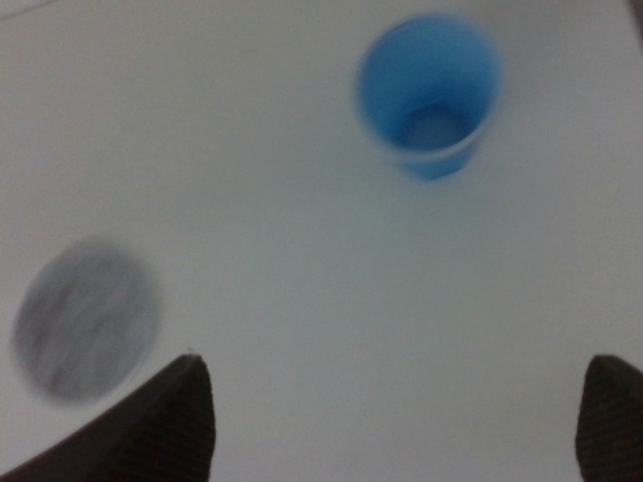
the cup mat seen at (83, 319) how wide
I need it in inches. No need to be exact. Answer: 4 in.
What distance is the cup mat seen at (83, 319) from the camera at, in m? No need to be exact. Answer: 0.38 m.
